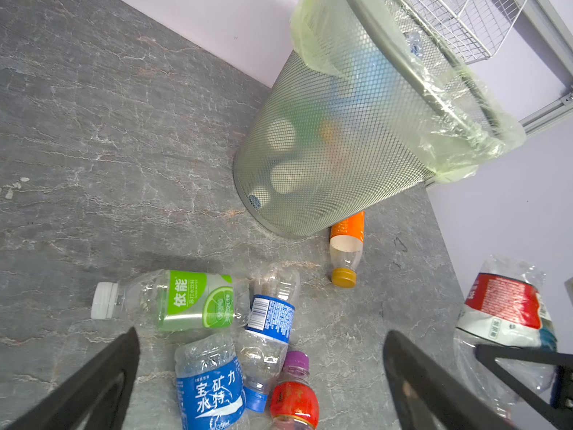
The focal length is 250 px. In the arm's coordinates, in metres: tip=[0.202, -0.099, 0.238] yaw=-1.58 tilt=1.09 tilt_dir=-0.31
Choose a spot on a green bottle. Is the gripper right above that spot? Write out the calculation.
Green bottle: pixel (196, 299)
Where the gripper would land: (145, 361)
Gap right in the image ≈ 0.031 m
Gap up in the image ≈ 0.052 m
Image right, in the arm's axes = (cos(yaw), sin(yaw)) = (cos(-1.58), sin(-1.58)) = (-0.009, -1.000)
Image up, in the arm's axes = (-sin(yaw), cos(yaw)) = (1.000, -0.009)
Move = gap right · image right + gap up · image up = 0.031 · (-0.009, -1.000) + 0.052 · (1.000, -0.009) = (0.052, -0.031) m
Goal = tip + move = (0.202, -0.099) + (0.052, -0.031) = (0.254, -0.130) m
Distance to move = √(0.052² + (-0.031)²) = 0.061 m
Lined up (within 0.02 m)? 0.061 ≥ 0.02, so no
